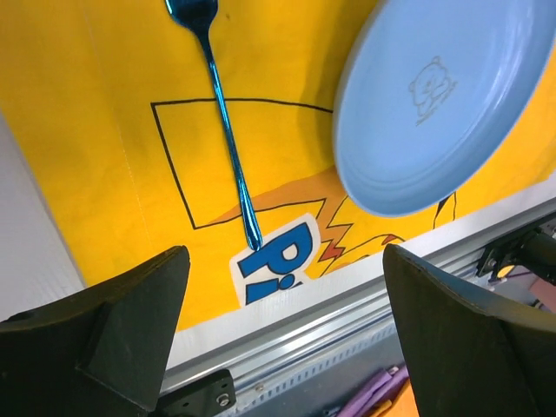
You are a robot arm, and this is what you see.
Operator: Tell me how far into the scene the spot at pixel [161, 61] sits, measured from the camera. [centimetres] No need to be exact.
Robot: ~16cm.
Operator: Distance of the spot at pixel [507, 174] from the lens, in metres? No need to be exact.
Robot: ~0.40m.
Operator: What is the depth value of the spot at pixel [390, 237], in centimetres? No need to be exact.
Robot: ~36cm.
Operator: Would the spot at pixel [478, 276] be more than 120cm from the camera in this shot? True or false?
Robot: False.
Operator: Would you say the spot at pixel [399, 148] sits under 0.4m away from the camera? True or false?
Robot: True.
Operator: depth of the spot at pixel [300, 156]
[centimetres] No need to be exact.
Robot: ~23cm.
